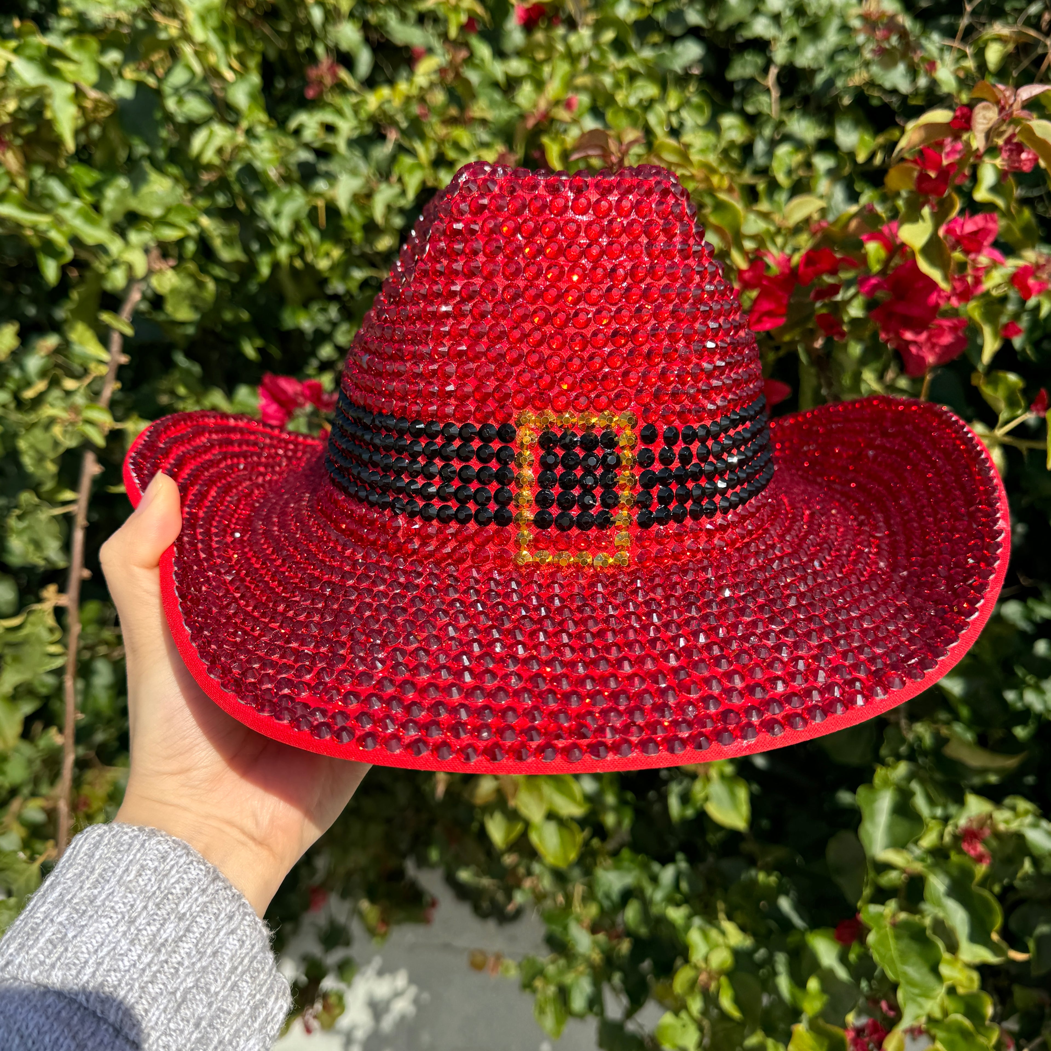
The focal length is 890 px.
Q1. Along the viewing direction, how far away is the hat crown, in inches?
A1. Approx. 12.5in

Q2. Along the viewing direction, how far away is the hat brim, in inches?
A2. Approx. 12.3in

Q3. Along the viewing direction, how far away is the red rhinestone cowboy hat, in inches?
A3. Approx. 12.8in

Q4. Along the viewing direction, how far away is the plant stem at x=79, y=575, in inches?
A4. Approx. 21.2in

Q5. Along the viewing direction, how far away is the black rhinestone hat band, in inches?
A5. Approx. 12.6in

Q6. Along the viewing direction, how far away is the spot at x=563, y=563, in inches?
A6. Approx. 12.9in

Q7. So is the spot at x=23, y=672 further from the camera than 32in, would you say?
A7. No

